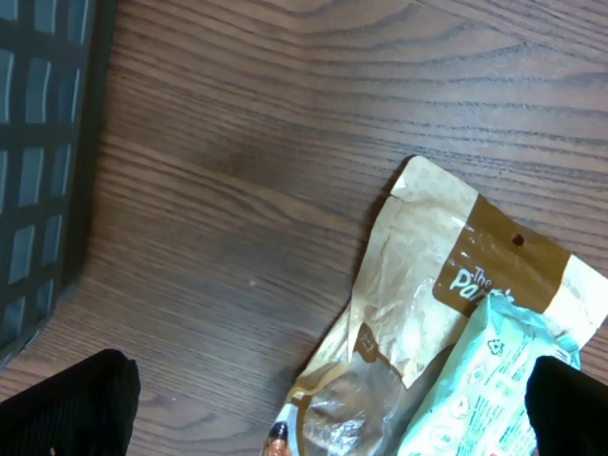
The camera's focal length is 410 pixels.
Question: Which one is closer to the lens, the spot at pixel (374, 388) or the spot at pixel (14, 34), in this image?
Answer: the spot at pixel (14, 34)

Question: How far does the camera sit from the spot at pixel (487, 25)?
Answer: 21.5 centimeters

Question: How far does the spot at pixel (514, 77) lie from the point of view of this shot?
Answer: 21.9 centimeters

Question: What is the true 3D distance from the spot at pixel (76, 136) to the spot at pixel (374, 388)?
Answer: 20.5 centimeters

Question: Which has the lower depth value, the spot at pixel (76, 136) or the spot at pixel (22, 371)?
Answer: the spot at pixel (76, 136)

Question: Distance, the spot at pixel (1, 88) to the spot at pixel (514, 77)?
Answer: 23.5 centimeters

